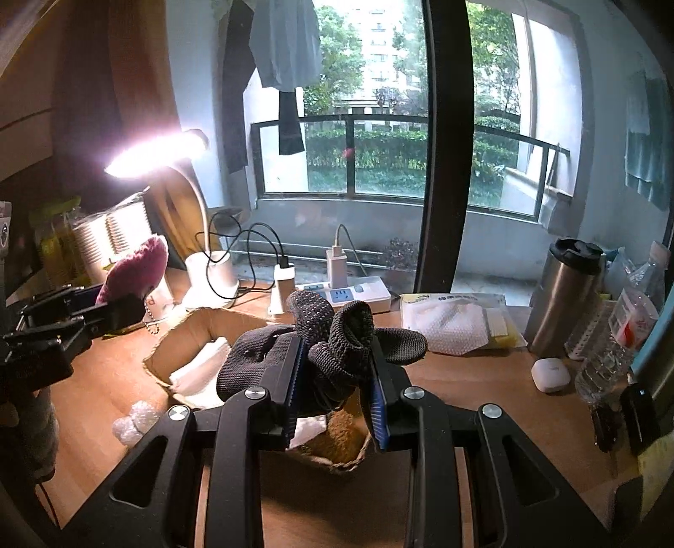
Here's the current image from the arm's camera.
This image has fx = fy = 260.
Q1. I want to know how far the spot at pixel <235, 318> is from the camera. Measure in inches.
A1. about 12.5 inches

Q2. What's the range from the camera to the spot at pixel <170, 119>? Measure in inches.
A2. about 13.0 inches

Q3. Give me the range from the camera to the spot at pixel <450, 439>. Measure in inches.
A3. about 2.2 inches

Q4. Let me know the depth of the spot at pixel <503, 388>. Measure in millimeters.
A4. about 258 millimeters

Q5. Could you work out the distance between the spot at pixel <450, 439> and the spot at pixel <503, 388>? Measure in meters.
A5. about 0.293 meters

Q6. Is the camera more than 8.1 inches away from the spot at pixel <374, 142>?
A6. yes

